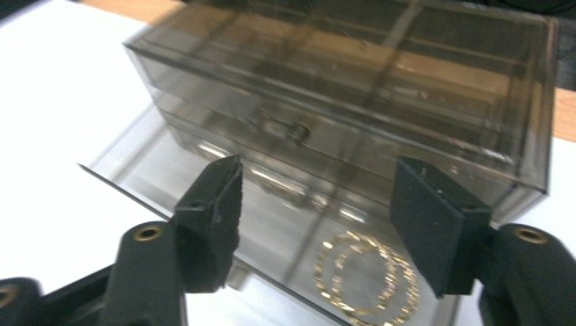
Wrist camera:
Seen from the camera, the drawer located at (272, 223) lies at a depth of 0.222 m.
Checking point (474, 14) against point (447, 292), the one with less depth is point (447, 292).
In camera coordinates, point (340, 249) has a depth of 0.207 m.
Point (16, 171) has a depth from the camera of 0.271 m.
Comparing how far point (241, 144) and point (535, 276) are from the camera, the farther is point (241, 144).
